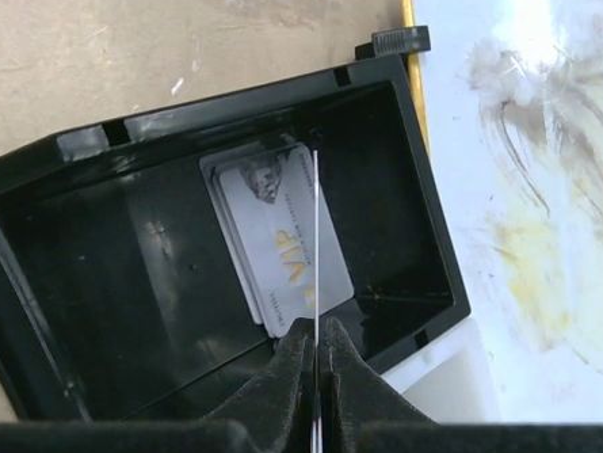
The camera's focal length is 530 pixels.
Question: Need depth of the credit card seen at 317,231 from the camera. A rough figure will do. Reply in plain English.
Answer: The distance from the camera to the credit card seen at 317,231 comes out to 280 mm.

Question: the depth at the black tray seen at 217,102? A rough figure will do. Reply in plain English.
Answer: The image puts the black tray seen at 217,102 at a depth of 177 mm.

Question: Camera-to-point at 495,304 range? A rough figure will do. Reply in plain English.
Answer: The depth at the point at 495,304 is 304 mm.

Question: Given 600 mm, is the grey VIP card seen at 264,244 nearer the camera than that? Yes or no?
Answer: yes

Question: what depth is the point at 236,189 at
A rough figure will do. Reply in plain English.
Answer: The range from the camera to the point at 236,189 is 258 mm.

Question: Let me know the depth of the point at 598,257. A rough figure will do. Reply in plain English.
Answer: The z-distance from the camera to the point at 598,257 is 302 mm.

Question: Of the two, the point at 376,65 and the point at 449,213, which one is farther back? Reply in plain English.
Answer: Between the point at 376,65 and the point at 449,213, the one lying at greater depth is the point at 449,213.

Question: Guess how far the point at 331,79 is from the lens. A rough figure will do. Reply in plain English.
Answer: Relative to the camera, the point at 331,79 sits at a depth of 203 mm.

